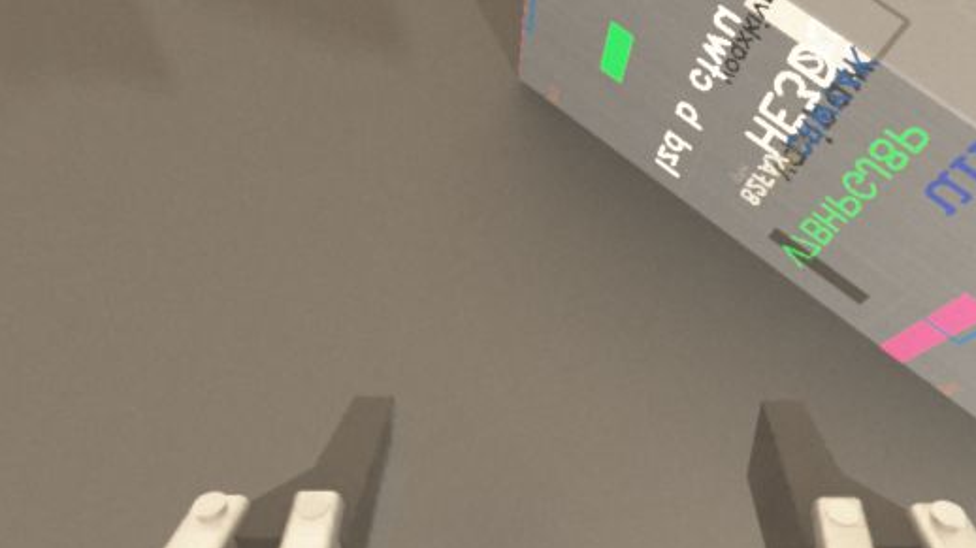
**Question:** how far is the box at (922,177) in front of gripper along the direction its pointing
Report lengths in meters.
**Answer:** 0.076 m forward.

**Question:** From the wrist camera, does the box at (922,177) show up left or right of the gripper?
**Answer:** I'd say right.

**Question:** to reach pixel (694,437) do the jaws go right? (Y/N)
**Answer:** Y

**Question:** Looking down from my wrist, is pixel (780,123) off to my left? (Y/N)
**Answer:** N

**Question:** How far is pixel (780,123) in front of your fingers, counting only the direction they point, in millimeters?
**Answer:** It's 101 mm.

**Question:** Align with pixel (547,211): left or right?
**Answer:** Left for pixel (547,211).

